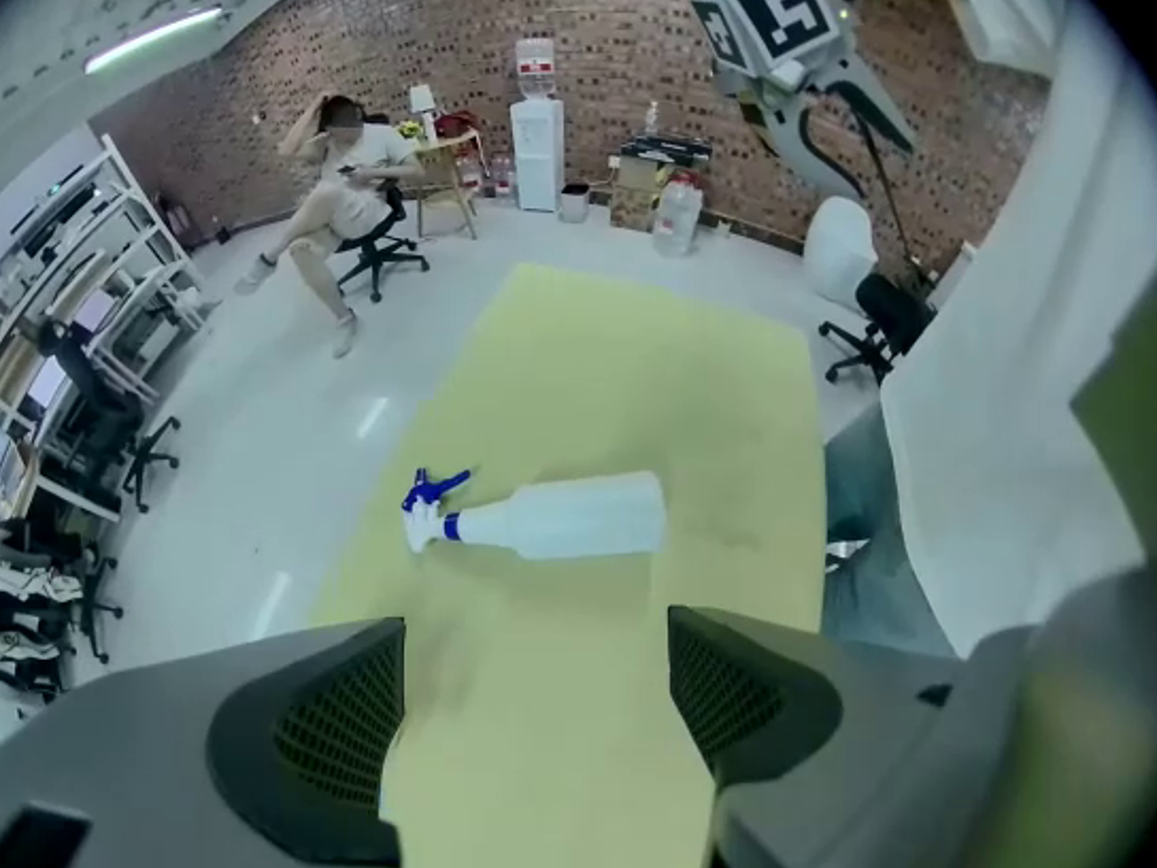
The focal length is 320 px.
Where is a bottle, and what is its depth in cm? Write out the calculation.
Position in the image: (549, 520)
Edges: (532, 560), (533, 486)
Size in pixels = √((533 − 532)² + (560 − 486)²) = 74 px
Real size ≈ 7.7 cm
Distance = focal length × real size ÷ size in pixels = 320 × 7.7 ÷ 74 = 33.3 cm
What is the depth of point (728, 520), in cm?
36.1
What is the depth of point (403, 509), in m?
0.384
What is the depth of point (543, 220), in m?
2.206
